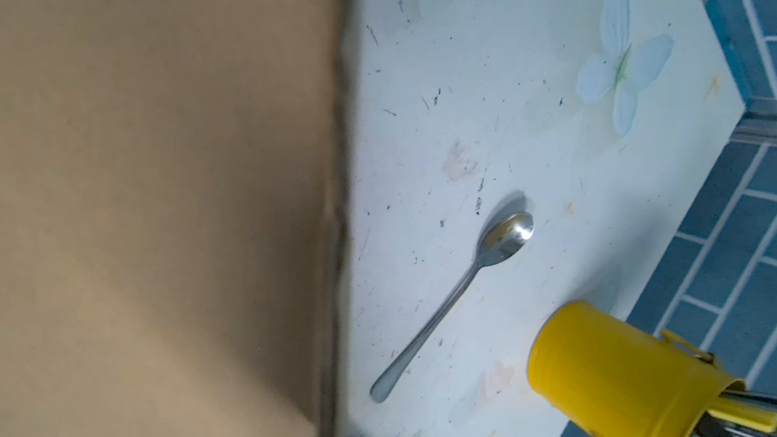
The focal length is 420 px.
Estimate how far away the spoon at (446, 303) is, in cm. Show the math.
True span ≈ 16.1 cm
Endpoints: (370, 388), (528, 212)
Span in pixels = sqrt((528 - 370)^2 + (388 - 212)^2) = 237 px
Depth = focal length * true span / span in pixels = 420 * 16.1 / 237 = 28.5 cm
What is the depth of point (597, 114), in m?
0.331
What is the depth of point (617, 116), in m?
0.343
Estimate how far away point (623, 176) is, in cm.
37.1
